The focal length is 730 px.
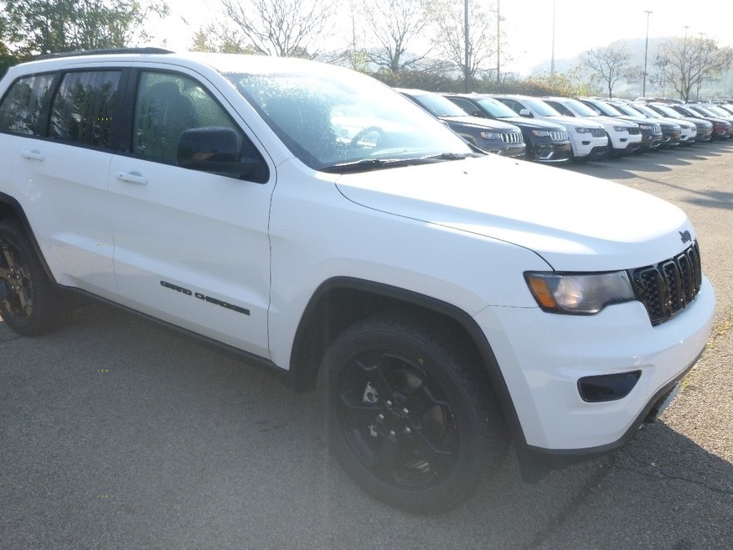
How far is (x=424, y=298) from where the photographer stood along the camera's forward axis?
8.68ft

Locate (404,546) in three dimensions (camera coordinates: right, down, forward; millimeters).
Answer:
(140, 1011, 2737)

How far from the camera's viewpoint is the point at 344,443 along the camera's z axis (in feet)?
9.92

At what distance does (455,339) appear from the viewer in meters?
2.69

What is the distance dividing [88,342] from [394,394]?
271cm

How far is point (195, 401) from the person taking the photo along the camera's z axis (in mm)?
3941

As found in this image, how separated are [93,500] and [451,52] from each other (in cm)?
4141

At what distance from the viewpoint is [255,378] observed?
4234mm

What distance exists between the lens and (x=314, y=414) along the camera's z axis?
380 centimetres

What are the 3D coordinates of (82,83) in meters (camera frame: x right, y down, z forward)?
(-1.64, -1.10, 4.21)

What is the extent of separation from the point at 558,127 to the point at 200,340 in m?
13.4

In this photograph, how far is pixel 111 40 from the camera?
76.2 ft

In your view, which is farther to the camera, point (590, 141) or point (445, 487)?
point (590, 141)

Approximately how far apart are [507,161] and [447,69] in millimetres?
38909

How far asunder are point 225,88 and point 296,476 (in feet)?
5.88

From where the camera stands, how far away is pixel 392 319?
280cm

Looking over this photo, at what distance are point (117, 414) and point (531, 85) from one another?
42.1m

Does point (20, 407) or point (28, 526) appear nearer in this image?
point (28, 526)

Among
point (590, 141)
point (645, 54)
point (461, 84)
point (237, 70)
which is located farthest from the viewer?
point (645, 54)

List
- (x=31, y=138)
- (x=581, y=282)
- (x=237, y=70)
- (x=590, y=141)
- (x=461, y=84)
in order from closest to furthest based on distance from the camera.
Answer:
(x=581, y=282) < (x=237, y=70) < (x=31, y=138) < (x=590, y=141) < (x=461, y=84)

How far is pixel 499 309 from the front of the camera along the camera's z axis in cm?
248

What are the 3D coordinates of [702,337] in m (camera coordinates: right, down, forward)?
(1.32, 0.25, 2.90)

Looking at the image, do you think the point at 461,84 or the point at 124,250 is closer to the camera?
the point at 124,250
